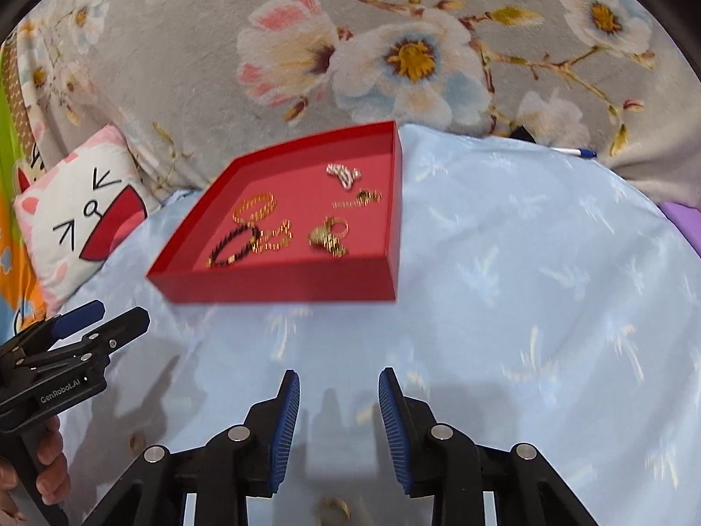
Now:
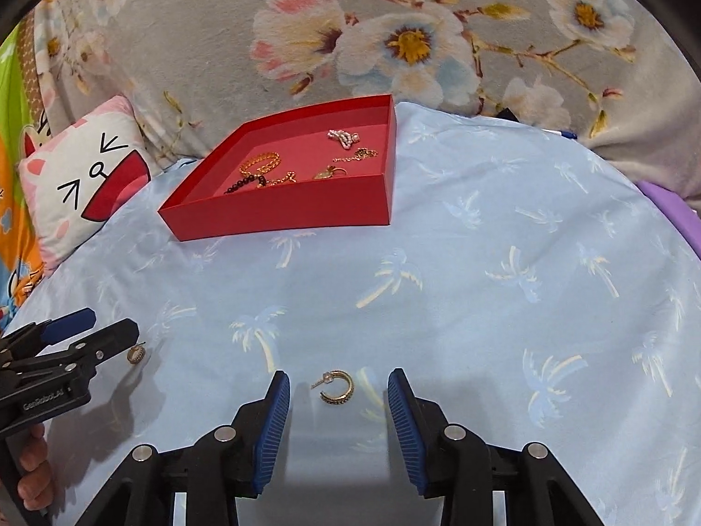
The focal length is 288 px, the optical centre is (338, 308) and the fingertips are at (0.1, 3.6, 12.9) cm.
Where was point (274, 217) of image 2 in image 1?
[269, 290]
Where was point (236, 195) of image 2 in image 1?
[224, 272]
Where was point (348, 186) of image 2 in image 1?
[348, 266]
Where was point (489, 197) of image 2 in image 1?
[509, 255]
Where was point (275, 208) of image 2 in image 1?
[269, 282]
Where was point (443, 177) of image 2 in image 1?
[457, 227]
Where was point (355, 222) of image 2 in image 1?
[358, 298]
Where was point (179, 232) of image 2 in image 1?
[171, 295]
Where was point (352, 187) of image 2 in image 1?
[352, 267]
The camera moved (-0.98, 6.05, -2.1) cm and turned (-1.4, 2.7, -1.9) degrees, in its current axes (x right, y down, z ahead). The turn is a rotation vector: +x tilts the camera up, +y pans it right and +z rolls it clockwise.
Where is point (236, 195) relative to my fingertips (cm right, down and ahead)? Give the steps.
In image 1: (224, 272)
Lens distortion: too large to triangulate
Depth by eye ≈ 22.4 cm
Right of the camera ≈ -8.9 cm
Down from the camera ≈ -9.7 cm
From the fingertips = (right, down, depth) − fingertips = (-8.9, -9.7, 22.4) − (0.1, 3.6, 12.9) = (-9.0, -13.3, 9.5) cm
Would closing now pinch that exact spot? no
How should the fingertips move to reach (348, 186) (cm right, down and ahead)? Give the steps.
In image 1: (348, 266)
Lens distortion: too large to triangulate
Depth by eye ≈ 20.3 cm
Right of the camera ≈ 0.7 cm
Down from the camera ≈ -9.2 cm
From the fingertips = (right, down, depth) − fingertips = (0.7, -9.2, 20.3) − (0.1, 3.6, 12.9) = (0.6, -12.8, 7.4) cm
Would closing now pinch that exact spot? no
